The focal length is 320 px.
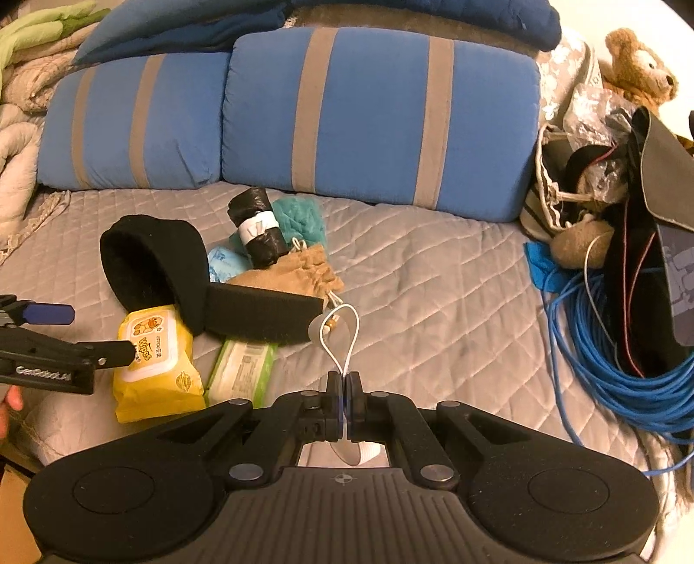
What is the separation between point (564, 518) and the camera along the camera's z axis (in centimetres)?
3.9

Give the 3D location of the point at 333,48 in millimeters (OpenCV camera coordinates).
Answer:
(-16, -418, 421)

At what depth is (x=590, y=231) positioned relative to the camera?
1.201ft

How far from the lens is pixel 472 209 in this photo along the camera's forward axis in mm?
506

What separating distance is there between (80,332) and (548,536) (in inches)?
17.81

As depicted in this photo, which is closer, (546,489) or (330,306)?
(546,489)

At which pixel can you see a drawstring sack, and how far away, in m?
(560, 200), 0.407 m

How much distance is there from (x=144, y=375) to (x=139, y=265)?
0.13 m

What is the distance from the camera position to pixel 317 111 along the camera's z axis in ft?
1.54

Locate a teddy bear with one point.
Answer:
[638,70]

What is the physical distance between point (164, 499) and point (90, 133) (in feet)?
2.66

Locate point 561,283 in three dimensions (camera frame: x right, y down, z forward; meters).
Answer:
(0.318, -0.024, 0.396)

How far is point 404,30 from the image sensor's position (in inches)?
17.60

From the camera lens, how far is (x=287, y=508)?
5.0cm

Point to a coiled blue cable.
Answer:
(607, 360)

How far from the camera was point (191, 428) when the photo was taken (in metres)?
0.08

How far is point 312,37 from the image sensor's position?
0.42 meters

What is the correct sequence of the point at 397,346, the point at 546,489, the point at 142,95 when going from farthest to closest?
the point at 142,95 → the point at 397,346 → the point at 546,489

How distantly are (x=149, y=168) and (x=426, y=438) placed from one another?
708 mm

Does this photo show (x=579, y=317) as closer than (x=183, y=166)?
Yes

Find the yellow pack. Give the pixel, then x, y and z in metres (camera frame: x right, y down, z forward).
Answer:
[156, 352], at (-0.164, 0.045, 0.250)
